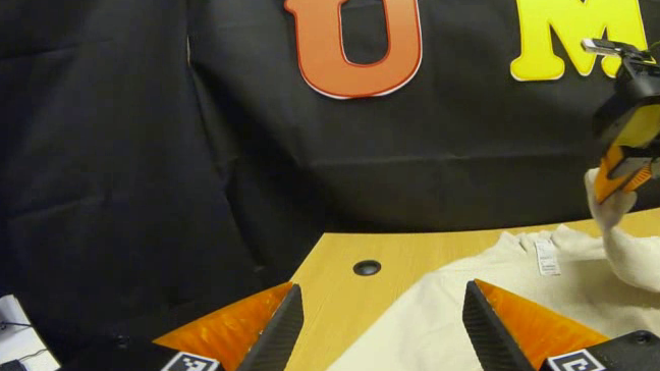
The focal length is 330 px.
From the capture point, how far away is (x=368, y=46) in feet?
1.94

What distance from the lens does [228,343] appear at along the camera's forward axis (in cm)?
9.8

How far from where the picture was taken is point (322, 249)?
698 mm

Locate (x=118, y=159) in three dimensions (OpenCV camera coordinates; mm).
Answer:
(-482, -50, 622)

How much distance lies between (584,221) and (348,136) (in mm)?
553

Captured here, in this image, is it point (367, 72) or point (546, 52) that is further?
point (367, 72)

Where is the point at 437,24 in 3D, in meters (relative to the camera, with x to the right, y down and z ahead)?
(0.195, -0.347, 0.525)

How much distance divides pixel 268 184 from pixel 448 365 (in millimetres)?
613

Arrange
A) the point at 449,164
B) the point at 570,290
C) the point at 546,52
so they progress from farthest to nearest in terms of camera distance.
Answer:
the point at 449,164 > the point at 546,52 > the point at 570,290

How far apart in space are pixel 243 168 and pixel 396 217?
0.40m

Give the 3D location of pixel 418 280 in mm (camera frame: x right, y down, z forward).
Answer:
(144, 189, 524)

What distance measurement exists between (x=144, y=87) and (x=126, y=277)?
1.642ft

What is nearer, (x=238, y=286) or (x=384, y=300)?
(x=384, y=300)

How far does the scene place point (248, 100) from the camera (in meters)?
0.70

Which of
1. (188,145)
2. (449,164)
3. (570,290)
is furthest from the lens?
(188,145)

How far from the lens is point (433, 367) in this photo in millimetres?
316

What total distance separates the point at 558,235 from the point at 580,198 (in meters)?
0.13

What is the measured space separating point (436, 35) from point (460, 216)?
425 mm

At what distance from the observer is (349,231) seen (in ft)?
2.53

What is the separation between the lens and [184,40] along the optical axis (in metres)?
0.69

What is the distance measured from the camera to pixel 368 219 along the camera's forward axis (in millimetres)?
733

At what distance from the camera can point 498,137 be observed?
0.55 metres

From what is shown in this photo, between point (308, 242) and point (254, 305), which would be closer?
point (254, 305)
